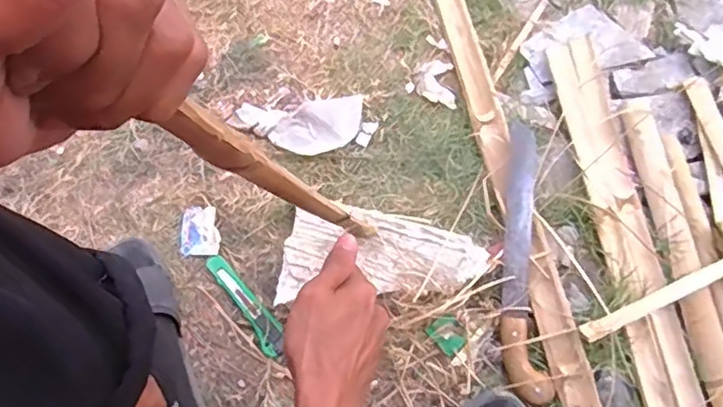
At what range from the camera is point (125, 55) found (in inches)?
5.67

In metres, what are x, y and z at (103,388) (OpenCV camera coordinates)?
(-0.203, 0.145, 0.476)

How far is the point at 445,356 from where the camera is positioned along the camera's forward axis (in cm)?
70.5

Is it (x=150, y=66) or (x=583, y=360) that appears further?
(x=583, y=360)

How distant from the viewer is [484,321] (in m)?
0.715

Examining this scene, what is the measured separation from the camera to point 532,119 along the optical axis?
80.9 centimetres

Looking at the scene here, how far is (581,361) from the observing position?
0.680 m

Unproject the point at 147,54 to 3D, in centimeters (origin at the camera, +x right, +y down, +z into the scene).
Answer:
(-5.3, -3.7, 15.1)

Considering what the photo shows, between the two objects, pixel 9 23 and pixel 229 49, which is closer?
pixel 9 23

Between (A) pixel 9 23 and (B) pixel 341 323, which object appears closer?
(A) pixel 9 23

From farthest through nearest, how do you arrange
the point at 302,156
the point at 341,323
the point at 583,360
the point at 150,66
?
the point at 302,156, the point at 583,360, the point at 341,323, the point at 150,66

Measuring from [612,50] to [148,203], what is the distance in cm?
63.7

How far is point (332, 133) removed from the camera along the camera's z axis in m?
0.795

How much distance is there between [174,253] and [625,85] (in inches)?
24.31

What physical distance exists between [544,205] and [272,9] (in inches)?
18.12

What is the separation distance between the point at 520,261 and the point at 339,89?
32.4cm

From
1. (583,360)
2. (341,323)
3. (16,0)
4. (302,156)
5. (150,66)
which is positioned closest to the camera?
(16,0)

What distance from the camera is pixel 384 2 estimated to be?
34.57 inches

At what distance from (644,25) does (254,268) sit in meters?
0.616

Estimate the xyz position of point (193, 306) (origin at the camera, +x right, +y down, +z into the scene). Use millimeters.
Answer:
(-203, 124, 735)

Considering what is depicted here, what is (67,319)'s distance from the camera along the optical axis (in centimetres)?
45.5

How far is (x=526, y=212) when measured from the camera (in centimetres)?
73.6

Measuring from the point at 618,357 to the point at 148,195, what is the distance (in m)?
0.590
